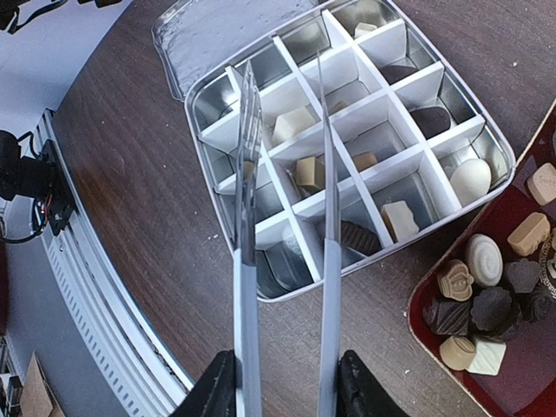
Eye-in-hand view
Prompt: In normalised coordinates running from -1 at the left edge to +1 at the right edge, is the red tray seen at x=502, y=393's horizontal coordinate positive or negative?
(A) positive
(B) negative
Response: (A) positive

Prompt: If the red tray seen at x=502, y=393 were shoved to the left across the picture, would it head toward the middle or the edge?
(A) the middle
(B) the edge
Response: (A) the middle

